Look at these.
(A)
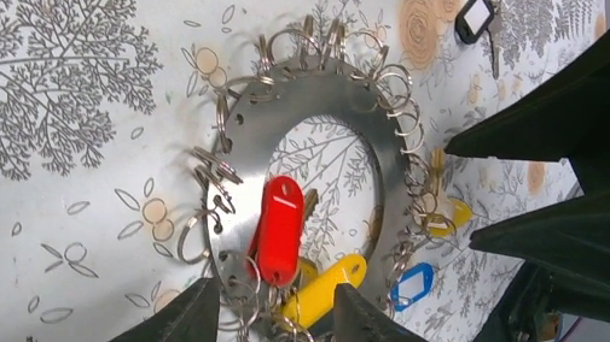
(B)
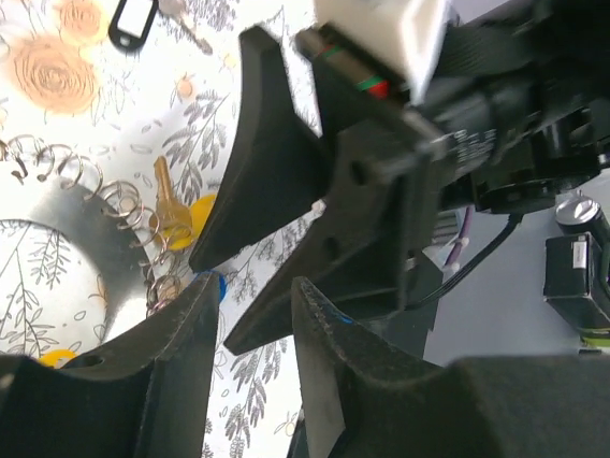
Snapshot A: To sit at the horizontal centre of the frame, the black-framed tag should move left.
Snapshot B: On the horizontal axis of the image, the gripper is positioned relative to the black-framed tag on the right.
